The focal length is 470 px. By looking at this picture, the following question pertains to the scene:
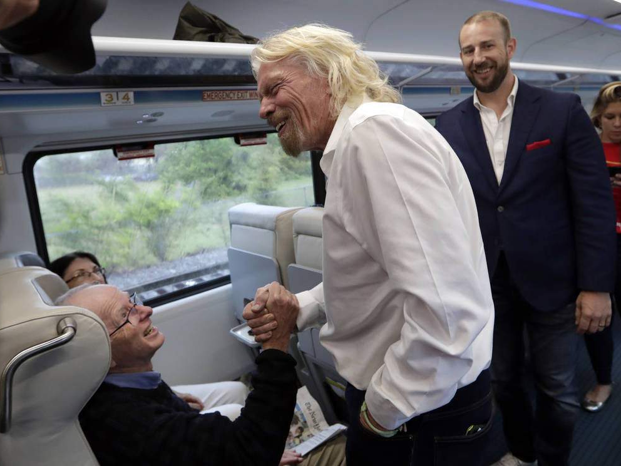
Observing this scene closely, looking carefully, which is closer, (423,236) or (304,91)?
(423,236)

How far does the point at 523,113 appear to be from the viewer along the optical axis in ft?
7.17

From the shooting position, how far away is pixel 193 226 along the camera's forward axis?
13.8 feet

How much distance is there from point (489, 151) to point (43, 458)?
84.8 inches

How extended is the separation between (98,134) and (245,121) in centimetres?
122

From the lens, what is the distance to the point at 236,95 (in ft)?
9.74

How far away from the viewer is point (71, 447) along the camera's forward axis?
1358 millimetres

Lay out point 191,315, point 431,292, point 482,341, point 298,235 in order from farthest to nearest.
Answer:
point 191,315, point 298,235, point 482,341, point 431,292

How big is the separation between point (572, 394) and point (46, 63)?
8.41 ft

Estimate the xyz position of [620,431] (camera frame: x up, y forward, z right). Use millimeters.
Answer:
(-1268, 2974, 1985)

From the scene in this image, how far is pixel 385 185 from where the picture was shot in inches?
44.1

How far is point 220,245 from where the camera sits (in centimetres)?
436

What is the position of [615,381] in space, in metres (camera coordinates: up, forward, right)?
(-1.13, 3.55, 2.33)

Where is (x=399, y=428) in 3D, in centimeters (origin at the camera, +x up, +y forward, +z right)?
(-59, 141, 27)

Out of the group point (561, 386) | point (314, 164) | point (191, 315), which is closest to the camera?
point (561, 386)

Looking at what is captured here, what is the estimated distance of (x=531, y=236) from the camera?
7.11ft

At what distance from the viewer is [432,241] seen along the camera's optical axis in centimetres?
111

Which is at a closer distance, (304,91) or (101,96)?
(304,91)

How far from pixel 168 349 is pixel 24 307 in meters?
2.45

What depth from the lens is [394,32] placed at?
4.85 m

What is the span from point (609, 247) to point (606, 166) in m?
0.36

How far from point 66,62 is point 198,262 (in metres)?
3.65

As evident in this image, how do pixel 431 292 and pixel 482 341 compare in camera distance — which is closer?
pixel 431 292
